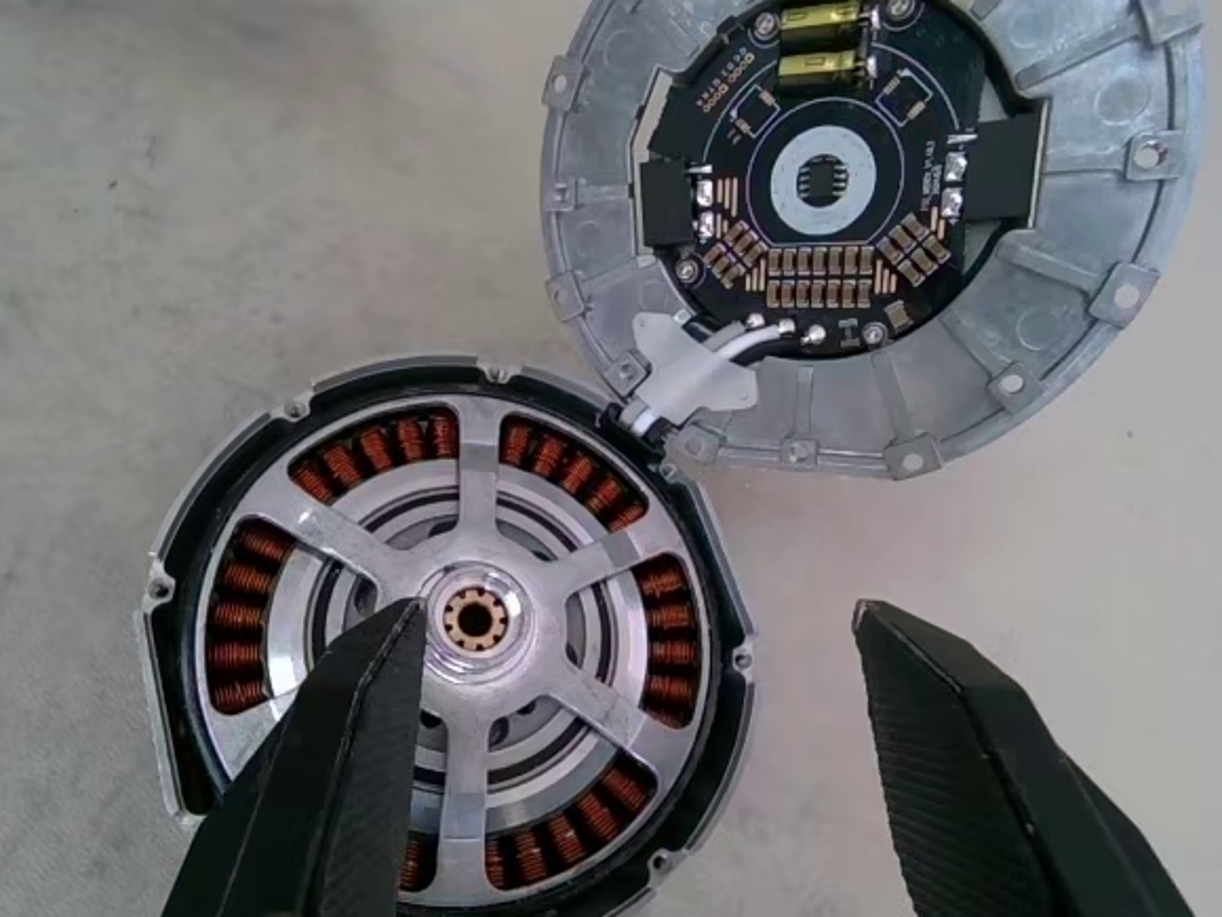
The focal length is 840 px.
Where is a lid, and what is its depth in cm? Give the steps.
Position in the image: (848, 230)
Edges: (546, 239), (1172, 239)
Apparent size = 1172 - 546 = 626 px
True size: about 7.9 cm
Distance = focal length * true size / apparent size = 840 * 7.9 / 626 = 10.6 cm
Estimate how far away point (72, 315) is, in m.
0.151
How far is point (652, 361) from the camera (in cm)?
12.3
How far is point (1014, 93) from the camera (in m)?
0.098
